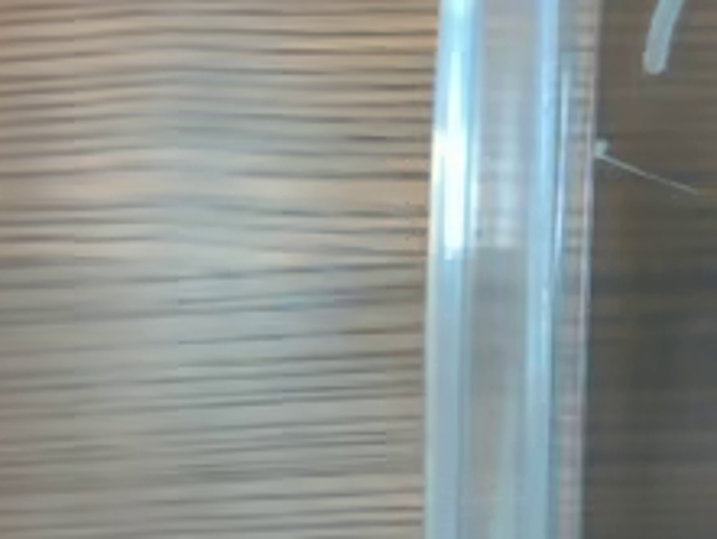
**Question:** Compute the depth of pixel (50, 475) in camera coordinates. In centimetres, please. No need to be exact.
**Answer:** 18 cm.

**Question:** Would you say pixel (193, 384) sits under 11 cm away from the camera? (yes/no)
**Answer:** No.

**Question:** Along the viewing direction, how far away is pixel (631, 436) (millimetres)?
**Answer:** 159 mm.

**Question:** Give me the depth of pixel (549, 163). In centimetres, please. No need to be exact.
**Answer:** 16 cm.

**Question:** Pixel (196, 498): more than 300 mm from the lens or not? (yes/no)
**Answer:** No.

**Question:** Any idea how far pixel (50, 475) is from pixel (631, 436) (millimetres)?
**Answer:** 94 mm.

